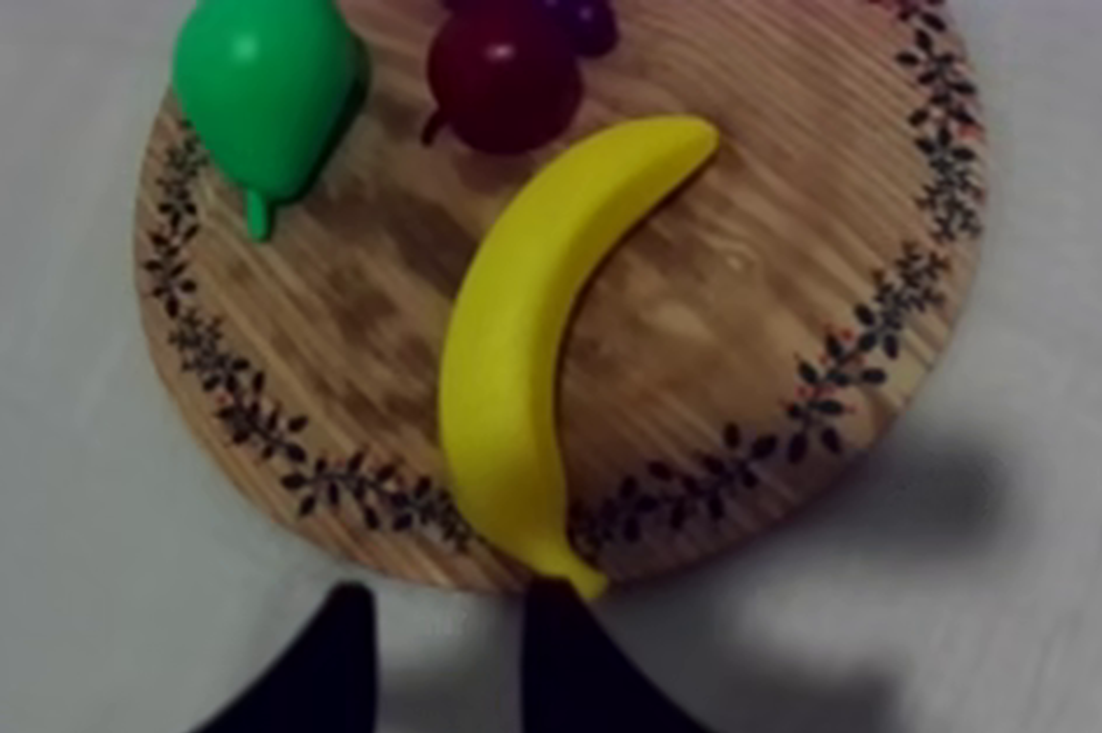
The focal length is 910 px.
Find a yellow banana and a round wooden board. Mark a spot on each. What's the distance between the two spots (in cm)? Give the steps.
Yellow banana: at (580, 206), depth ≈ 24.8 cm
Round wooden board: at (764, 325), depth ≈ 25.7 cm
Difference across the image ≈ 6.4 cm
Depth difference = 25.7 − 24.8 = 0.9 cm
Straight-line distance = √(difference across the image² + depth difference²) = √(6.4² + 0.9²) = 6.5 cm
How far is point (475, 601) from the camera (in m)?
0.273
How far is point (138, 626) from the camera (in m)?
0.307
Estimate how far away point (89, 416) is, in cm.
33.0
